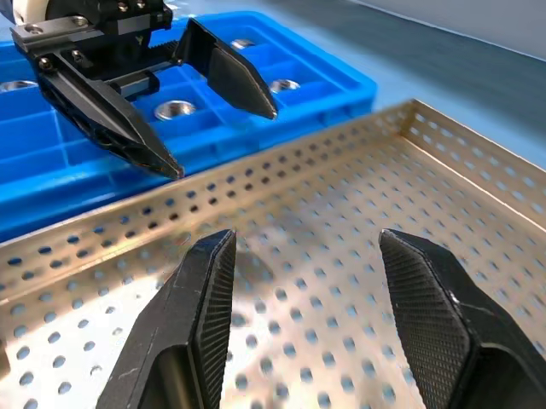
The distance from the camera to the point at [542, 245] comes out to 24 cm.
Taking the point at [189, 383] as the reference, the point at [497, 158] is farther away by 20 cm.
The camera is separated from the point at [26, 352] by 17 cm.
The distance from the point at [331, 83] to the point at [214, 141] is 15 cm.
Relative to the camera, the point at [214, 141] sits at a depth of 22 cm.
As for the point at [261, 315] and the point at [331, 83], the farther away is the point at [331, 83].
